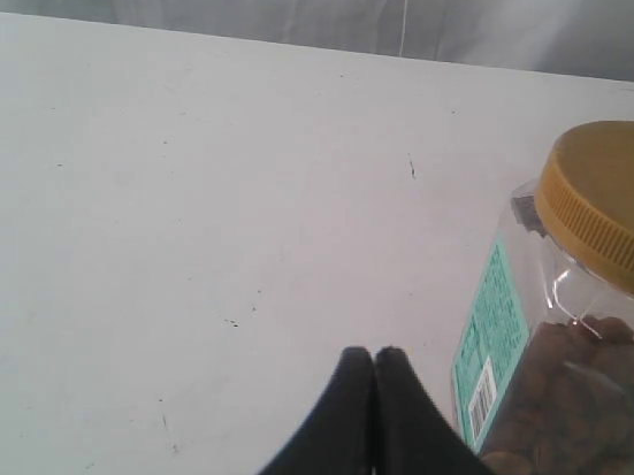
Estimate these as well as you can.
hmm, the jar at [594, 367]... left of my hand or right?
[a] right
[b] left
a

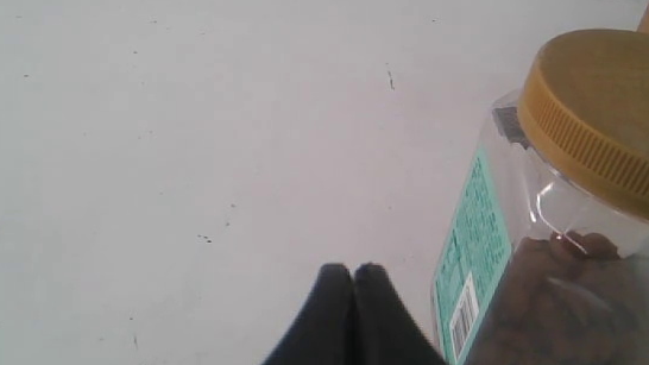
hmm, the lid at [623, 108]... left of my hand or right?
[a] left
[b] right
b

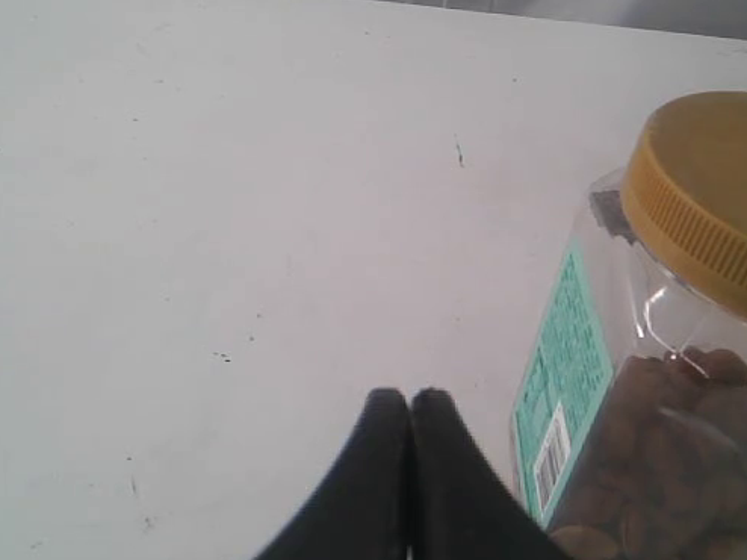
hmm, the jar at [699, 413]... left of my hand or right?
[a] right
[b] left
a

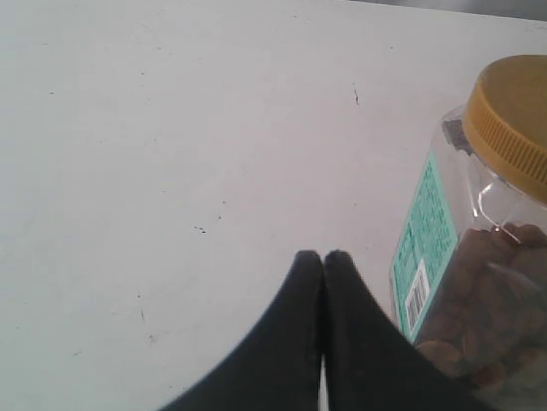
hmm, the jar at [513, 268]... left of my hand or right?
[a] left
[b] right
b

